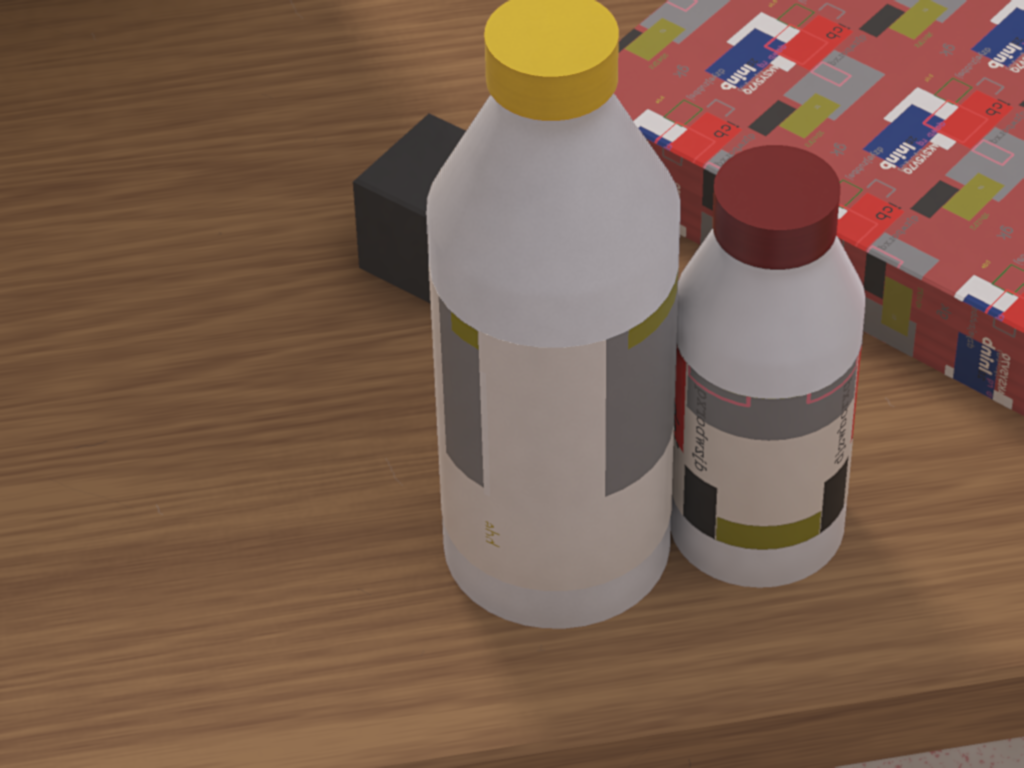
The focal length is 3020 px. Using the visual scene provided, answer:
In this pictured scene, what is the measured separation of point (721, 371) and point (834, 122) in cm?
15.5

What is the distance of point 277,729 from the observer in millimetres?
757

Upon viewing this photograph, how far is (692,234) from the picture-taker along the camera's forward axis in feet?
2.871

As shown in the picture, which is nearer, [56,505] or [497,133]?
[497,133]

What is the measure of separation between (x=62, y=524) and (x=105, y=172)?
0.140m

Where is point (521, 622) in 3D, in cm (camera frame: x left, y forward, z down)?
(-0.2, 77.9, 6.2)

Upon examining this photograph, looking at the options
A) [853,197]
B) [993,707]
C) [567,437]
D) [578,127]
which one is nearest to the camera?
[578,127]

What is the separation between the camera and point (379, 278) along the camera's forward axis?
87.0 cm

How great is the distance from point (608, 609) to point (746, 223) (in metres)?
0.122

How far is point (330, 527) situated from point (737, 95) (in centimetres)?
18.1

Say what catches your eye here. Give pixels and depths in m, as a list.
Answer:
- bottle [554, 329]: 0.700 m

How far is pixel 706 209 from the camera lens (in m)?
0.864

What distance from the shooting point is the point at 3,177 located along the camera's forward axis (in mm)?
903

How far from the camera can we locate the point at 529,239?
0.688 meters

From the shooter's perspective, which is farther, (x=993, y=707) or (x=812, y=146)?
(x=812, y=146)

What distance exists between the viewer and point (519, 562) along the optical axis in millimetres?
762

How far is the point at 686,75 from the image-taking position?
881 mm

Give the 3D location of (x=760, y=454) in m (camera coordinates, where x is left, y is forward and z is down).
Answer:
(-0.062, 0.750, 0.018)
